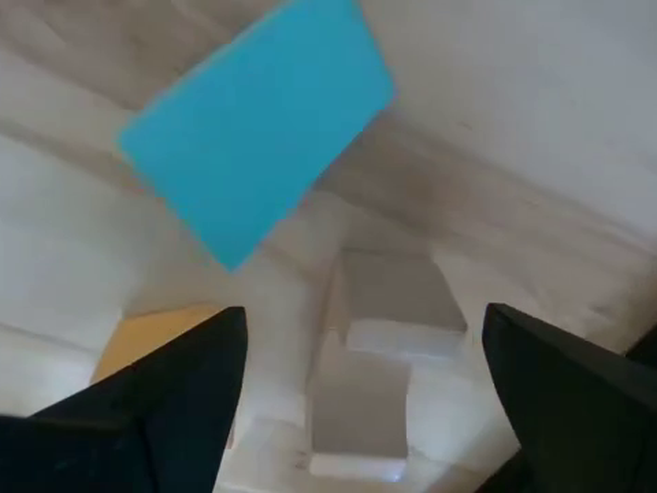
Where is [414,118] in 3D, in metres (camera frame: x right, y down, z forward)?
(0.021, -0.032, 0.111)

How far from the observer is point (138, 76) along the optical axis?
10.0 cm

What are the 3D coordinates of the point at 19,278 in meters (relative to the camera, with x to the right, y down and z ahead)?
(-0.088, 0.009, 0.125)

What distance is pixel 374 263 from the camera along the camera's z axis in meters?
0.124

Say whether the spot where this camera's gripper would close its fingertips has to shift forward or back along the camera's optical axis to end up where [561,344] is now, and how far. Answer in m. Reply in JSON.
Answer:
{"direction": "back", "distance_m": 0.028}

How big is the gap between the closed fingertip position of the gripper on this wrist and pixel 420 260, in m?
0.032

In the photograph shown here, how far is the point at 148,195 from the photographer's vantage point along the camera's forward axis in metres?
0.115

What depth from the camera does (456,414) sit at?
0.175 meters

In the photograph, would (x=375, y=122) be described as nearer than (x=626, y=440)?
No

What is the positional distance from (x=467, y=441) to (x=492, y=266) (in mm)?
89

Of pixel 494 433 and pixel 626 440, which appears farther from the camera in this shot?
pixel 494 433

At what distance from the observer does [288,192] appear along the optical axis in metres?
0.084

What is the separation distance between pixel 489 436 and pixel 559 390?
0.122m

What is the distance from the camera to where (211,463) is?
84mm

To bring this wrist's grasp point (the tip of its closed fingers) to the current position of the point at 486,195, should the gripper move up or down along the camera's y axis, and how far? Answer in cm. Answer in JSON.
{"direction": "up", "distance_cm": 3.4}

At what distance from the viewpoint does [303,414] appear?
0.167m

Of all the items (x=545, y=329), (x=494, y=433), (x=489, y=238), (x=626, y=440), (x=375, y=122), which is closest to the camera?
(x=626, y=440)

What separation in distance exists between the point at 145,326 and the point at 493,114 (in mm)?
112

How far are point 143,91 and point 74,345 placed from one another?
8.6 cm

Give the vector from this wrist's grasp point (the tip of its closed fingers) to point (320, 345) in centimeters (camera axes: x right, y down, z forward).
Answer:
(-1.2, 1.2, 3.0)

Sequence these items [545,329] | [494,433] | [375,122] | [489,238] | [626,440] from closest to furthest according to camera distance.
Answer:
1. [626,440]
2. [545,329]
3. [375,122]
4. [489,238]
5. [494,433]

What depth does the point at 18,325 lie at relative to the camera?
0.437 ft

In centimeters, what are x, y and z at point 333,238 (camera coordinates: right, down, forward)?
(0.1, -0.2, 12.7)

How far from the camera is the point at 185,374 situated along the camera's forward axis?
71 millimetres

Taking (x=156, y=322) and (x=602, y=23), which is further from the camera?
(x=156, y=322)

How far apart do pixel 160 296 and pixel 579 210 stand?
0.126 m
